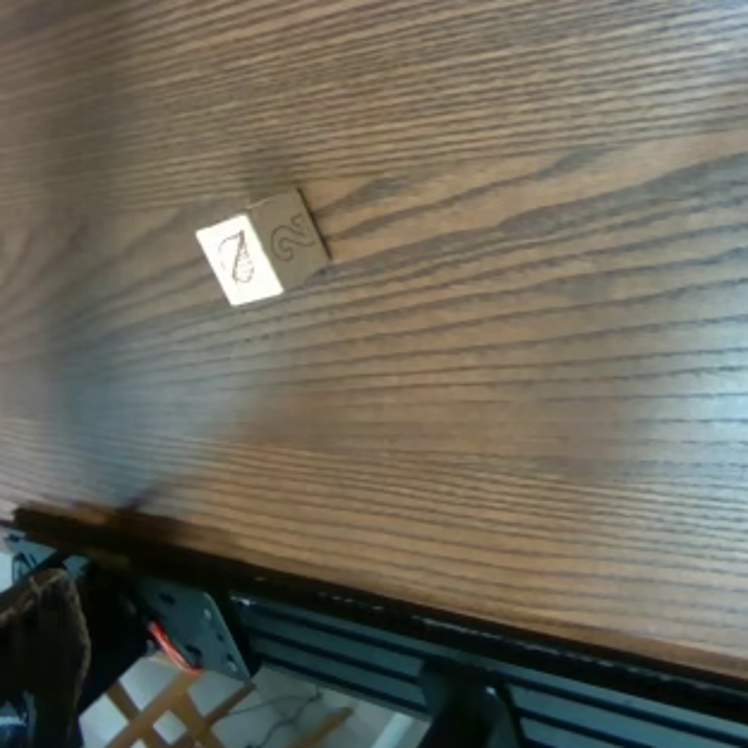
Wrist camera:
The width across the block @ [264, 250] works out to 4 centimetres.
